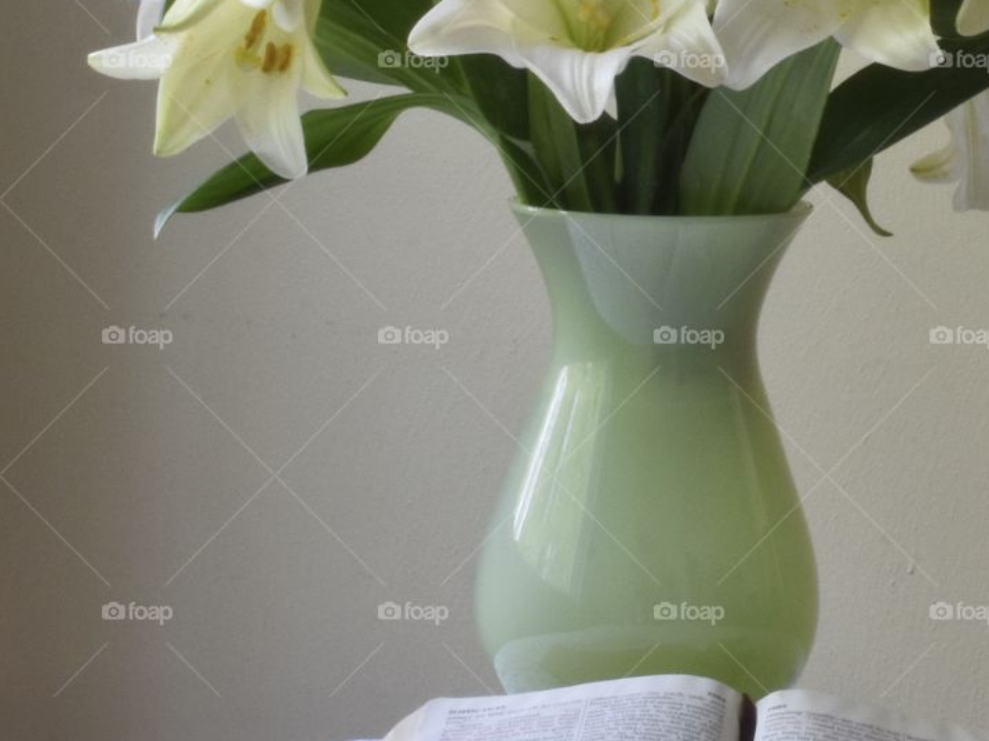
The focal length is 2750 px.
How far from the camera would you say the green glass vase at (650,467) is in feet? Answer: It's about 3.9 feet away.
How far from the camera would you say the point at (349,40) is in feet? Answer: It's about 4.0 feet away.
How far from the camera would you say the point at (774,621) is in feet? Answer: It's about 4.0 feet away.
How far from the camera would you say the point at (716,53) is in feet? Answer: It's about 3.6 feet away.
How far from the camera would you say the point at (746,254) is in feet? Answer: It's about 4.0 feet away.
